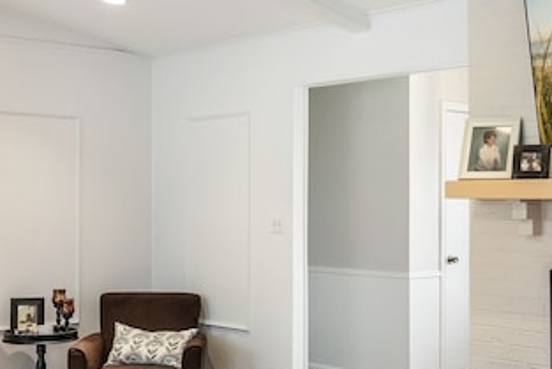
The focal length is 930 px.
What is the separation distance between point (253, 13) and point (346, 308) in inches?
95.0

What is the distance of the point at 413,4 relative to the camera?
16.6 ft

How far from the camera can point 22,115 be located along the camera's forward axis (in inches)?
251

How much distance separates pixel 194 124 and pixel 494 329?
9.67ft

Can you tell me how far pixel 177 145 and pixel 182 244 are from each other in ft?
2.35

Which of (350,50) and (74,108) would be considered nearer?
(350,50)

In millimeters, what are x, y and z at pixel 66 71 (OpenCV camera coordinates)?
(-1452, -783, 6582)

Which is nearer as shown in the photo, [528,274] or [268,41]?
[528,274]

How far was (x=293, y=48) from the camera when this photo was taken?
5.84 m

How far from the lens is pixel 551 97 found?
4.10m

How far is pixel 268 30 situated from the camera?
595 cm

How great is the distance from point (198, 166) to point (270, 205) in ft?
2.65

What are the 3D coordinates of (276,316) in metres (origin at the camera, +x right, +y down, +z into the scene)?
(0.00, 0.84, 5.94)

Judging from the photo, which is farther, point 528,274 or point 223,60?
point 223,60

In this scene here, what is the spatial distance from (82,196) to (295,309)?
1814 millimetres

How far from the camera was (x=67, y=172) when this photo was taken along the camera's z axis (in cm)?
658

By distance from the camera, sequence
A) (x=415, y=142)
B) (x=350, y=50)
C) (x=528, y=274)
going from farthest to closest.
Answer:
(x=415, y=142) → (x=350, y=50) → (x=528, y=274)

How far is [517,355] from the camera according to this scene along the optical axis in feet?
14.2

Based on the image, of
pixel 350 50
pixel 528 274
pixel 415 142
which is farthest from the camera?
pixel 415 142

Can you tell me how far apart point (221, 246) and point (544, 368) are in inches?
107

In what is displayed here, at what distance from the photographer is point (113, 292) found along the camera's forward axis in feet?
22.0

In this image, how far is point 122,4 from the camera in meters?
5.81

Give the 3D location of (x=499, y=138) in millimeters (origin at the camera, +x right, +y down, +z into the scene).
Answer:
(1054, -216, 4331)
